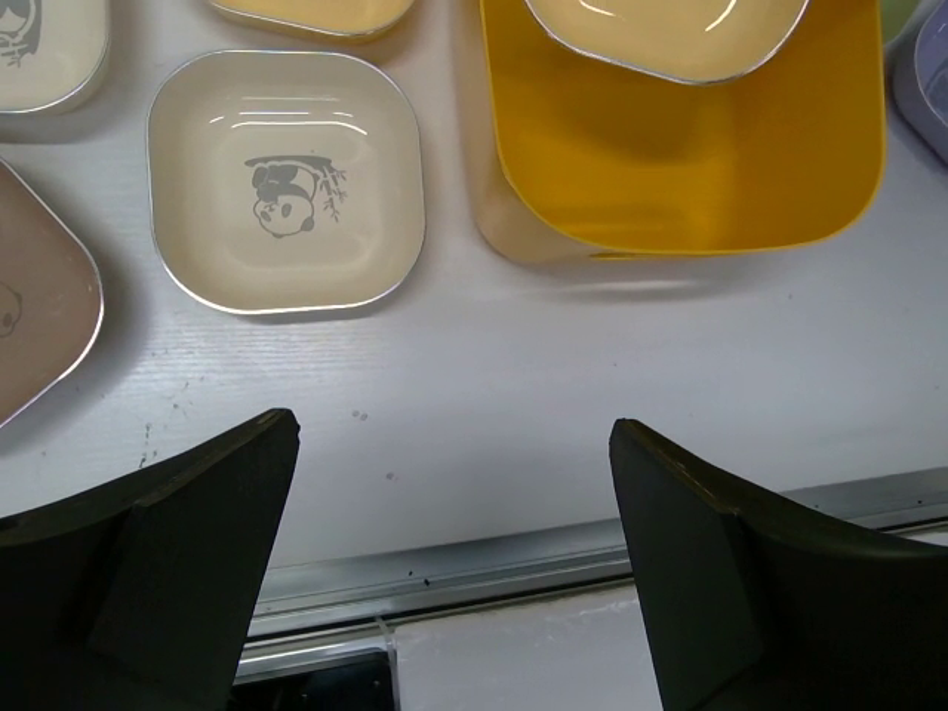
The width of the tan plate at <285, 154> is 6.1 inches.
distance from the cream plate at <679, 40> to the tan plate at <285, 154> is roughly 9.3 inches
